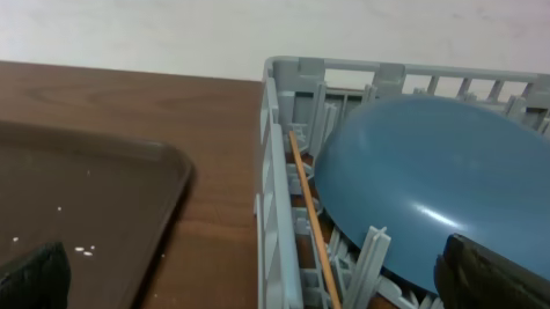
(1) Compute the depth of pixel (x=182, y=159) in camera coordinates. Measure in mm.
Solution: 403 mm
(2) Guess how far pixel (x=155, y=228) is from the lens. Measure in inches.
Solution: 12.6 in
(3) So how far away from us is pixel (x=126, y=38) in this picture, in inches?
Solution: 22.5 in
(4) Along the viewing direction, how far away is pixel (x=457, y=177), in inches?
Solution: 9.8 in
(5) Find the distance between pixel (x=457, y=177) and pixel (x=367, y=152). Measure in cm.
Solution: 5.8 cm
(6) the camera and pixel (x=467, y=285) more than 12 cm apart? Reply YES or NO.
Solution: NO
